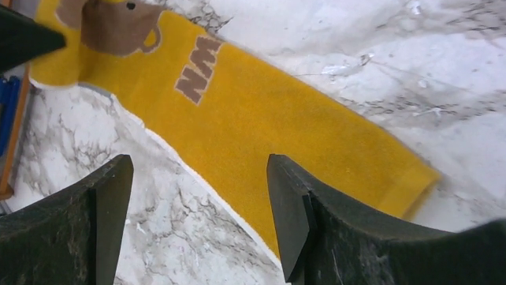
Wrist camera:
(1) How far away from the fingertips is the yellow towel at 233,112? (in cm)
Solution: 15.7
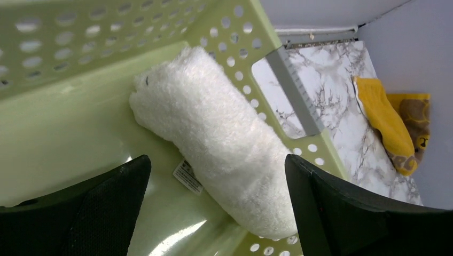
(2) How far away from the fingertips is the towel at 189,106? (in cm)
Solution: 4.0
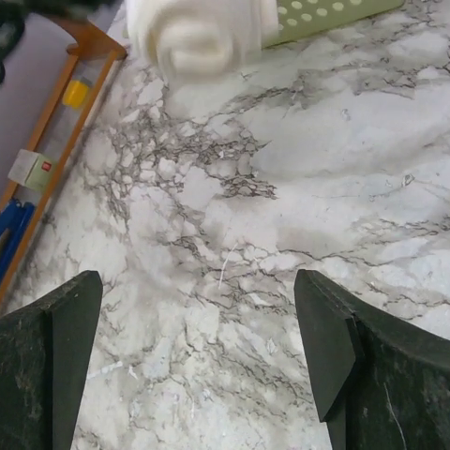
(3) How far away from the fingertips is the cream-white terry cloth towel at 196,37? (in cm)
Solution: 10.6
